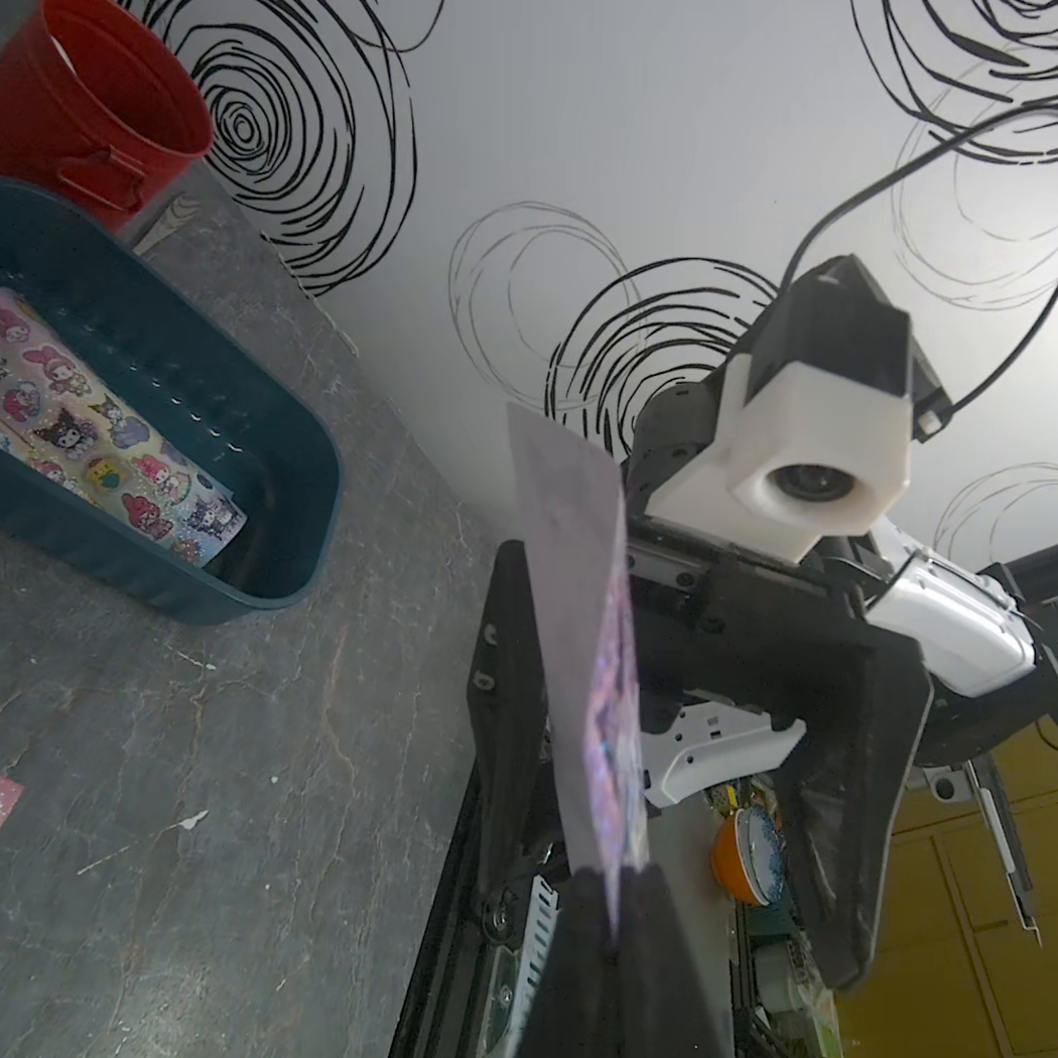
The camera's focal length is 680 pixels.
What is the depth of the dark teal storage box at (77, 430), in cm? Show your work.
True size ≈ 16.7 cm
Edges: (19, 537), (162, 279)
Size in pixels = √((162 - 19)² + (537 - 279)²) = 295 px
Depth = focal length × true size / size in pixels = 680 × 16.7 / 295 = 38.5 cm
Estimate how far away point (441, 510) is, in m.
0.71
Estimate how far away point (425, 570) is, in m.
0.65
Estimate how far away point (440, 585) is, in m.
0.66
